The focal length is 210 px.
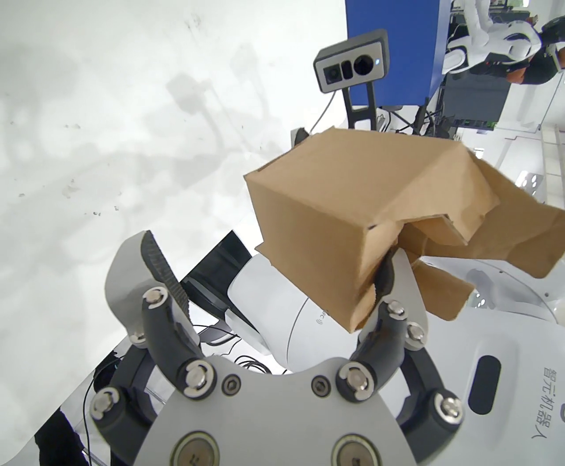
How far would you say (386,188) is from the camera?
0.09 meters

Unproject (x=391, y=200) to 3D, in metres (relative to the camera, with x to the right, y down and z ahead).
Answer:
(0.046, -0.015, 0.082)

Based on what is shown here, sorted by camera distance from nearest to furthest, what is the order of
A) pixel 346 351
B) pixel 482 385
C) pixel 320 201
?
pixel 320 201 → pixel 482 385 → pixel 346 351

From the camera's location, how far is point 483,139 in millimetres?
5070

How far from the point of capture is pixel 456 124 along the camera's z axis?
444.1cm

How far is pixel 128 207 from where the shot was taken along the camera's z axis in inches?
9.90

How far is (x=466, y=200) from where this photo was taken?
0.317ft

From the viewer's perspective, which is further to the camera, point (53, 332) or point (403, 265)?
point (53, 332)

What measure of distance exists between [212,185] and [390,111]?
317.1 cm

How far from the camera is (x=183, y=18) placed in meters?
0.23

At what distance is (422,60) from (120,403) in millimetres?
1126

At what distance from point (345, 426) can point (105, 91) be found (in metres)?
0.31

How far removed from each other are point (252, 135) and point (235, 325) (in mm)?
407

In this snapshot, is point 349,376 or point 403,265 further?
point 403,265

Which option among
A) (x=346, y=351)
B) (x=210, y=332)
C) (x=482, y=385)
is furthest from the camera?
(x=210, y=332)

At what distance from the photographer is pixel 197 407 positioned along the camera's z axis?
5.1cm

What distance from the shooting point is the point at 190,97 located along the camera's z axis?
0.27m

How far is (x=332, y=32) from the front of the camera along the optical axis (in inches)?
16.96

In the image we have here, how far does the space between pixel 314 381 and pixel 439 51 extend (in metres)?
1.24

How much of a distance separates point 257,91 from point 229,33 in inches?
3.35

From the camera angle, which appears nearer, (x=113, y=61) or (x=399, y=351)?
(x=399, y=351)

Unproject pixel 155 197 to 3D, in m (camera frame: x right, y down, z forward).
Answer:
(-0.159, -0.055, 0.277)

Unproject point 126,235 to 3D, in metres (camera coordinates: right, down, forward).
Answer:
(-0.186, -0.004, 0.258)
